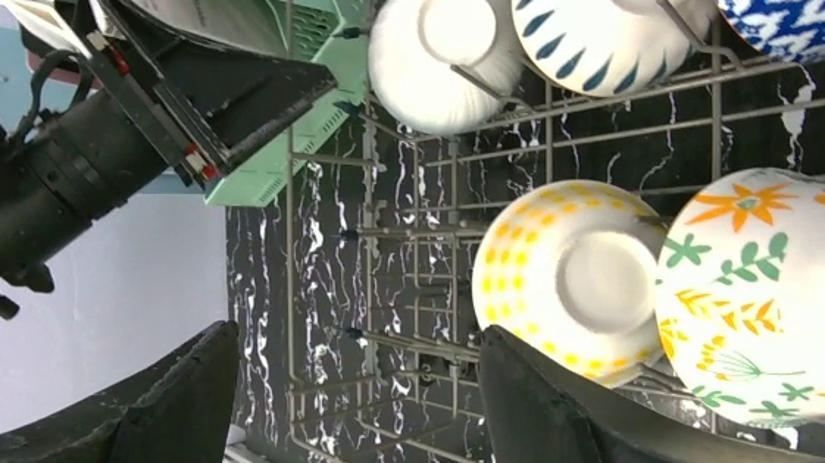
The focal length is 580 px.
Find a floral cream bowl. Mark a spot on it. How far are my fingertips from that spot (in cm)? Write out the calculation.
Where the fingertips would meet: at (353, 335), depth ≈ 14.9 cm
Floral cream bowl: at (741, 262), depth ≈ 22.8 cm
Forward = object depth - fingertip depth = 22.8 - 14.9 = 7.9 cm
Right of the fingertips ≈ 15.4 cm
Down from the fingertips ≈ -1.9 cm
Distance = √(forward² + right² + down²) = √(7.9² + 15.4² + (-1.9)²) = 17.4 cm
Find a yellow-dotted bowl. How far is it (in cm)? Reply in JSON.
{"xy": [568, 255], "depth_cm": 28.5}
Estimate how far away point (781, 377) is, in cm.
22.3
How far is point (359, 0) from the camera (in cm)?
53.4
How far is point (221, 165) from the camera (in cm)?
29.2
